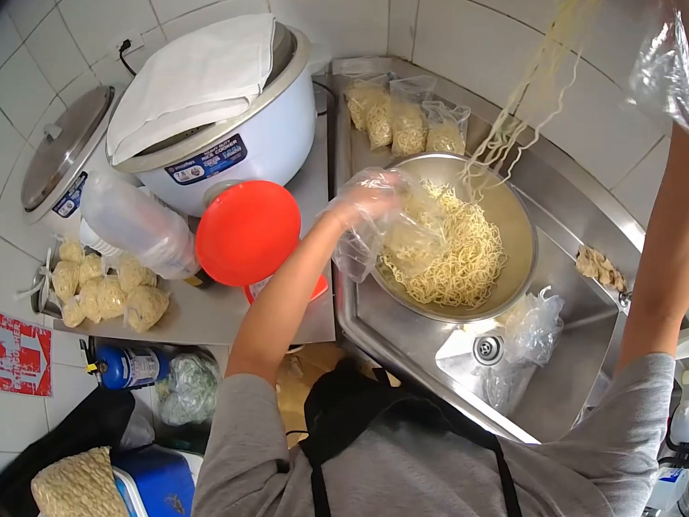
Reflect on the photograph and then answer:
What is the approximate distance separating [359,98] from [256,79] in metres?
0.427

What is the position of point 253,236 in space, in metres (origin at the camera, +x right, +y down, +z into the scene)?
(-0.124, -0.030, 0.378)

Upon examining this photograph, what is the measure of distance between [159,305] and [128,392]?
0.662 meters

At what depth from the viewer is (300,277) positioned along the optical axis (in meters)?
0.315

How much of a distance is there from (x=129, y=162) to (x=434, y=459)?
564 millimetres

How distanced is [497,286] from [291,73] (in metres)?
0.552

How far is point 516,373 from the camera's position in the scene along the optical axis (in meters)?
0.783

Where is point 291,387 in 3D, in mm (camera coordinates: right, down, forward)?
(-264, 620, 1274)

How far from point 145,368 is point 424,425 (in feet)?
3.426

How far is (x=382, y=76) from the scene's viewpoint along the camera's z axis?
0.626 meters

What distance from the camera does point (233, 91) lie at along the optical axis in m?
0.326

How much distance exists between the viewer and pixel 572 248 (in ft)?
1.922

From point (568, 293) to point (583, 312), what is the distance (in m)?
0.087

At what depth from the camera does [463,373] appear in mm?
841

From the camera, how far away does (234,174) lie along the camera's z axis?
0.451 m

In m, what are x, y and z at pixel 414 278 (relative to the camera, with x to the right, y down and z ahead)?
(0.139, 0.040, 0.561)

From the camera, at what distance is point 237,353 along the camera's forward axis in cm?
28.9

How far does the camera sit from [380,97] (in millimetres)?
679
